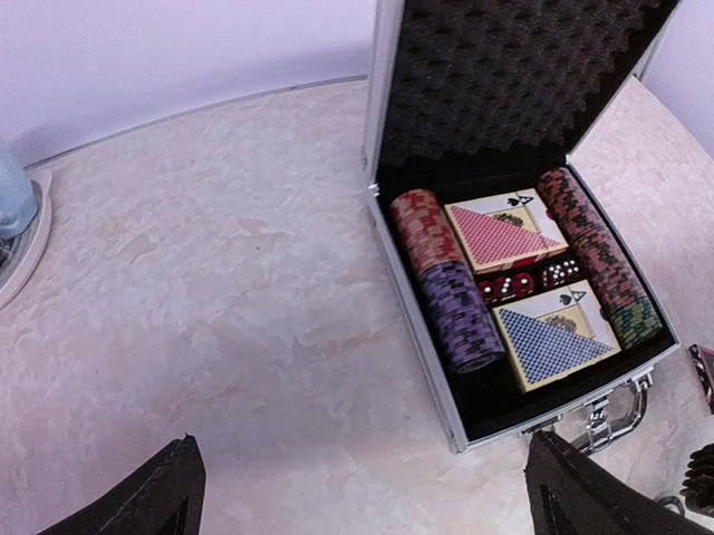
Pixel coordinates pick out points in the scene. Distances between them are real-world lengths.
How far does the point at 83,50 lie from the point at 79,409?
0.38m

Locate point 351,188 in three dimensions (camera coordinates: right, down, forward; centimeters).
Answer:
(-0.6, -7.3, 35.7)

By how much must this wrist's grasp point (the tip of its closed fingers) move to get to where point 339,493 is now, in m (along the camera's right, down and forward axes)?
(-0.013, 0.093, 0.130)

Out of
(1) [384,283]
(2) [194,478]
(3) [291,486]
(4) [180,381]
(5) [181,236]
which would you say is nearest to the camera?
(2) [194,478]

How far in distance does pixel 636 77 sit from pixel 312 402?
0.79m

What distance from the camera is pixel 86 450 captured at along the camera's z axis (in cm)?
22.6

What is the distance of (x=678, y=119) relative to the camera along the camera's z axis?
0.52 meters

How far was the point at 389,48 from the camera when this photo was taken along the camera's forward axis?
181 mm

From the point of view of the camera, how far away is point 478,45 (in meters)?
0.21

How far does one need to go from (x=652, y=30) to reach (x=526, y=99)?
0.12m

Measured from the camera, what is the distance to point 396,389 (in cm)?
26.1

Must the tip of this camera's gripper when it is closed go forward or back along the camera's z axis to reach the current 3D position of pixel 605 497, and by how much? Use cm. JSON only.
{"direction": "back", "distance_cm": 3.7}

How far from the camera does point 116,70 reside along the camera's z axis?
0.36m

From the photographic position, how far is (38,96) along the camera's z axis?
33.5 centimetres

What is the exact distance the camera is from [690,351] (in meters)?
0.27

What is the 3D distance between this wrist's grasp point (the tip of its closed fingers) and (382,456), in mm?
160

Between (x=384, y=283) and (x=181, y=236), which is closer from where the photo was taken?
(x=384, y=283)

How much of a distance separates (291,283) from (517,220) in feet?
0.62

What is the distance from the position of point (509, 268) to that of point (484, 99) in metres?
0.13

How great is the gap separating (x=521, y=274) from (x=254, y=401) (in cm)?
21.7

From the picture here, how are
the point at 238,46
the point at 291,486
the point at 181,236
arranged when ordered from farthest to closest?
the point at 238,46 > the point at 181,236 > the point at 291,486

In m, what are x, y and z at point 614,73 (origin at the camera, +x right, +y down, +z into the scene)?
(0.202, -0.154, 0.239)

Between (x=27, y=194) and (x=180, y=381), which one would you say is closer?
(x=180, y=381)

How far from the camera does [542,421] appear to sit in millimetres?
215

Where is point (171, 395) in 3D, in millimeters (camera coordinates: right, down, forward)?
(-136, 92, 255)

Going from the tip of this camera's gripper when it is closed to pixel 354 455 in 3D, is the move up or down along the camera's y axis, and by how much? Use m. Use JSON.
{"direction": "down", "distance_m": 0.071}
